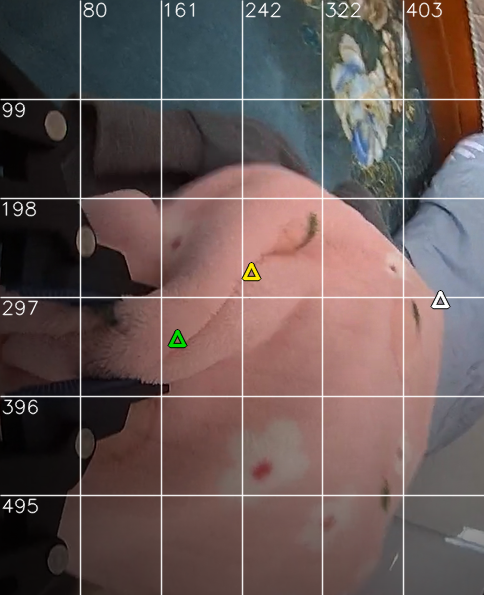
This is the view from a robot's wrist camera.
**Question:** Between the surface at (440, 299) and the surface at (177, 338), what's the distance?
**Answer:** 0.563m

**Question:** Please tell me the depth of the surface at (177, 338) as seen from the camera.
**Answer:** 0.102m

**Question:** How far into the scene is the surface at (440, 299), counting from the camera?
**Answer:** 0.554m

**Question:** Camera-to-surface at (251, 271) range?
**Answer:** 0.120m

